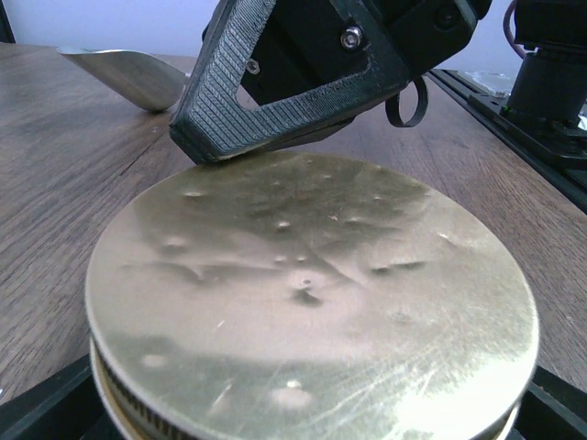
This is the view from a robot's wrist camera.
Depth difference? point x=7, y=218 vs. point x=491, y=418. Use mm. Approximately 145 mm.
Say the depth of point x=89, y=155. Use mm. Approximately 256 mm.
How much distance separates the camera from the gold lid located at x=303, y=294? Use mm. Approximately 54 mm.
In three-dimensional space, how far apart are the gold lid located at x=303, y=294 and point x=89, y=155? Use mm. Approximately 259 mm.
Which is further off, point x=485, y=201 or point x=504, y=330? Point x=485, y=201.
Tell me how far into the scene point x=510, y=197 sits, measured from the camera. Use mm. Approximately 240 mm.
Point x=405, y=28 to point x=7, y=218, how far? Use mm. Approximately 209 mm.
